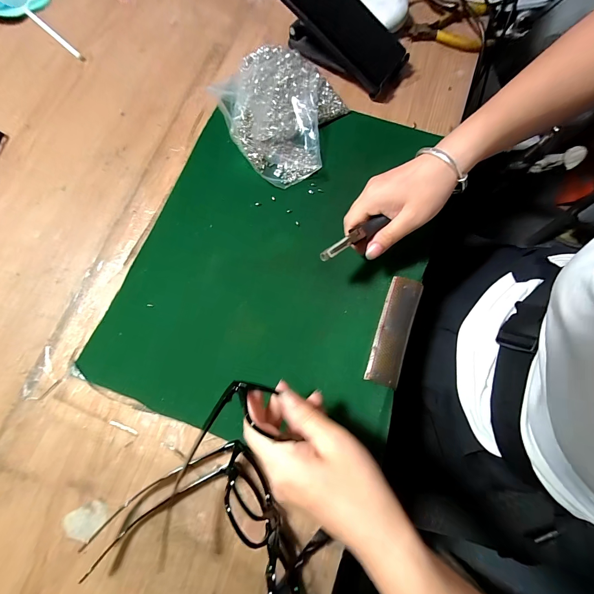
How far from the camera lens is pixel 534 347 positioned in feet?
0.938

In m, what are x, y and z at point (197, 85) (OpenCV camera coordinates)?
(-0.134, -0.286, 0.389)

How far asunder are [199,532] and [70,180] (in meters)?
0.418

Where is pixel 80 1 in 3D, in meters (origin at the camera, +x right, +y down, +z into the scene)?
(-0.323, -0.440, 0.429)

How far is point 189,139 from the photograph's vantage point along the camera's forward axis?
0.371 meters

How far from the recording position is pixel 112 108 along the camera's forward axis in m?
0.384

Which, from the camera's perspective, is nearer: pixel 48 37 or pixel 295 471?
pixel 295 471

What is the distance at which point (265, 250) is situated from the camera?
335mm

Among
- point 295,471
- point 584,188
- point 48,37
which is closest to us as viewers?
point 295,471

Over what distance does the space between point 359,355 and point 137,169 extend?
0.351 metres

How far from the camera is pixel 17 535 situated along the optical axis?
0.883 ft

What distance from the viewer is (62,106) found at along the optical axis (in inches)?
15.27

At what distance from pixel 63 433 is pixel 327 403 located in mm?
270

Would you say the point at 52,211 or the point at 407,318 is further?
the point at 52,211

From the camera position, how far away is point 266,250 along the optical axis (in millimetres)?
334

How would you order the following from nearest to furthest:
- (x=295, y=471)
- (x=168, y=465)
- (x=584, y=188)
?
(x=295, y=471) < (x=168, y=465) < (x=584, y=188)

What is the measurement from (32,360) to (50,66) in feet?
1.342

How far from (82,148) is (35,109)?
4.02 inches

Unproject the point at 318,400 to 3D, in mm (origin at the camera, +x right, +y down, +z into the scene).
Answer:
(19, 89, 246)

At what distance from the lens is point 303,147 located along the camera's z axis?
13.69 inches

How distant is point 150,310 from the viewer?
31.6 centimetres

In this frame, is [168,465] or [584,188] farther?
[584,188]

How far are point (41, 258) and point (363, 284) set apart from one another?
37.4 centimetres
